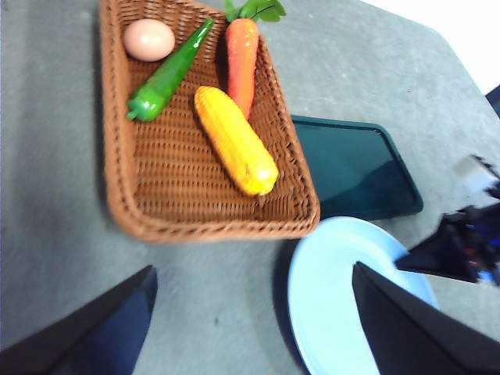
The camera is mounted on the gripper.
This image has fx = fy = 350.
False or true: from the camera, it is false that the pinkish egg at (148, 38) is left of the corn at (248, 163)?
false
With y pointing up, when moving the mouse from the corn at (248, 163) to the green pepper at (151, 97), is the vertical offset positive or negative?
positive
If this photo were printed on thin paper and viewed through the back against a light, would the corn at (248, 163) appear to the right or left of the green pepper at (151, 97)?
left
